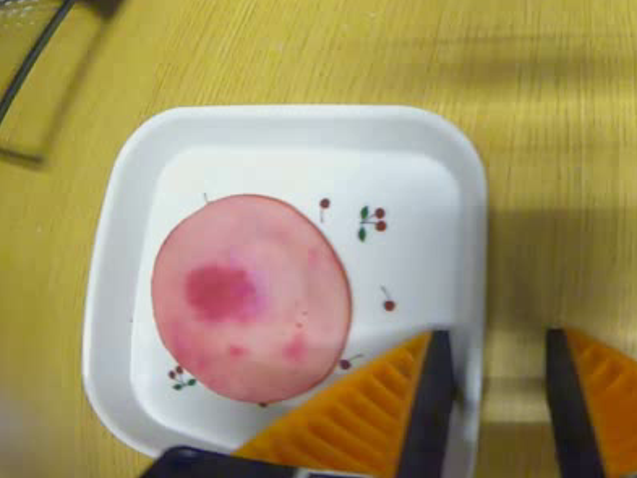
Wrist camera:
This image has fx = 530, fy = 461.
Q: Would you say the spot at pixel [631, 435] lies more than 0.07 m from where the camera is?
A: Yep
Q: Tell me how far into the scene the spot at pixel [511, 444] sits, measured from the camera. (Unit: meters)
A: It's about 0.145 m away.
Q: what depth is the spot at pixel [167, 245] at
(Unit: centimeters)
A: Depth: 21.5 cm.
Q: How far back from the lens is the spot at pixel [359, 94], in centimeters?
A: Its depth is about 19.4 cm.
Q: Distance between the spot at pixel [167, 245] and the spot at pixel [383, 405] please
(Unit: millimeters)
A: That's roughly 128 mm.
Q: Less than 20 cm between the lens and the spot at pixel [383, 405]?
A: Yep
